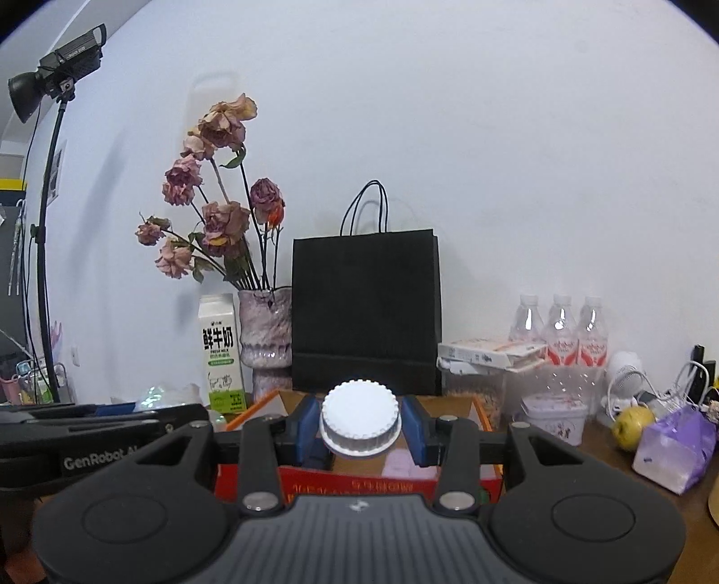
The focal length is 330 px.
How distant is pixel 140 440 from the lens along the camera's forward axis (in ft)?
0.312

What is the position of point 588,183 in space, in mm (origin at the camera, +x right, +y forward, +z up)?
(419, 469, 260)

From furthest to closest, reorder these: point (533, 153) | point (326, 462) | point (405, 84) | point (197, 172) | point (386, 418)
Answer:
1. point (405, 84)
2. point (533, 153)
3. point (197, 172)
4. point (326, 462)
5. point (386, 418)

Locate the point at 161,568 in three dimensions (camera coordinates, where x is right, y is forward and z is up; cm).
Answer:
(-3.0, 3.3, -3.7)

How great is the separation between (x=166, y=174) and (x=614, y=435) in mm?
823

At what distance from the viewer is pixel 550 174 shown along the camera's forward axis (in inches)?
19.46

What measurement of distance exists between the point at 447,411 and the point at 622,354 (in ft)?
1.114

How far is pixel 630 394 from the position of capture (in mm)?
438

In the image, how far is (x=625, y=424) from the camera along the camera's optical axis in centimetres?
35.7

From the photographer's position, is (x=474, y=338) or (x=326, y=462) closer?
(x=326, y=462)

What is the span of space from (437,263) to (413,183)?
196 millimetres

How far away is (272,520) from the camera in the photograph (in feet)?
0.164

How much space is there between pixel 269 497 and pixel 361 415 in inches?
3.19

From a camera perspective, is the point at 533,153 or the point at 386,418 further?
the point at 533,153

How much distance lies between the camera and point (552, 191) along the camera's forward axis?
49.9 centimetres

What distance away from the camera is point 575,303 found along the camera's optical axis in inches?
20.03

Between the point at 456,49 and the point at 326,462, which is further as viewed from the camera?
the point at 456,49

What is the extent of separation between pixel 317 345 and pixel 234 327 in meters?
0.170

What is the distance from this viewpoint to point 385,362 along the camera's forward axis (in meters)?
0.526

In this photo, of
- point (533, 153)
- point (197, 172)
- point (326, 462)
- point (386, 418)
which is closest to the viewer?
point (386, 418)

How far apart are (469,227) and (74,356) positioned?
172.1 centimetres

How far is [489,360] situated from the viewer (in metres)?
0.448

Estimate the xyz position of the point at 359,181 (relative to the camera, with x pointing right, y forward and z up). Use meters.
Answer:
(-0.003, 0.620, 0.281)
